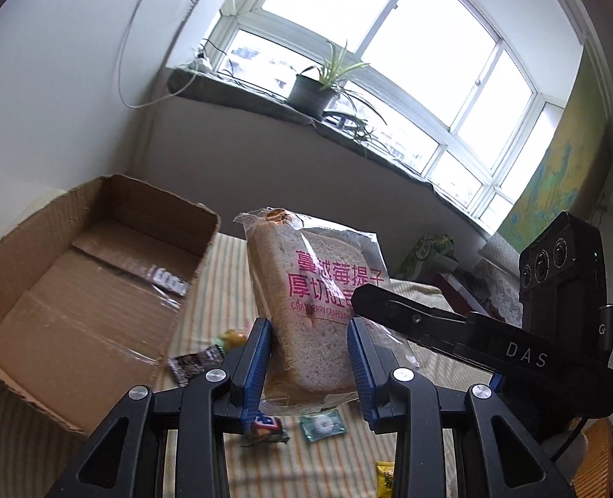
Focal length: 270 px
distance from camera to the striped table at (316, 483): 0.150 metres.
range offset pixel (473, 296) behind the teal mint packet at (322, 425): 0.795 metres.
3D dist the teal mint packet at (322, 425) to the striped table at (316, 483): 0.058 metres.
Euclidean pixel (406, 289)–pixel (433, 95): 1.614 metres.
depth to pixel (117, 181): 0.258 metres.
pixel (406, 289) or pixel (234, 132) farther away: Pixel (234, 132).
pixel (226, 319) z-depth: 0.261 metres.
